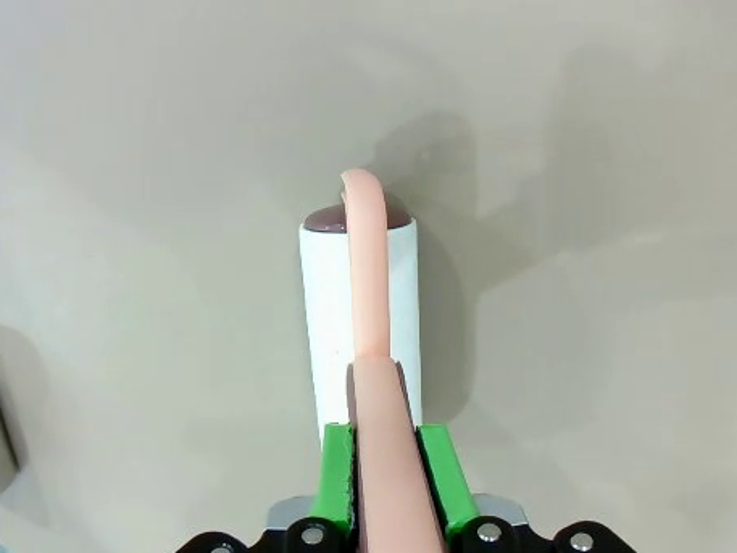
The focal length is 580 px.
- What's the distance to the spot at <582, 287> from the camera position (m)?
= 0.226
- How far is the spot at <21, 89> from me, looking through this camera (m)?
= 0.295
- Report the depth value at the spot at <16, 374>. (in m)
= 0.373
- camera to the spot at <121, 457> distance pls
(in m)
= 0.355
- Camera distance of the spot at <505, 258> (m)?
= 0.233
- How far is the spot at <271, 60> from where the picture was taken (m)?
= 0.242
- Where along the depth axis is the spot at <518, 321>, counting from the camera (m)?
= 0.239
- Tell me how far it is between the spot at <21, 89> and the spot at <271, 60>. (in m)
= 0.174
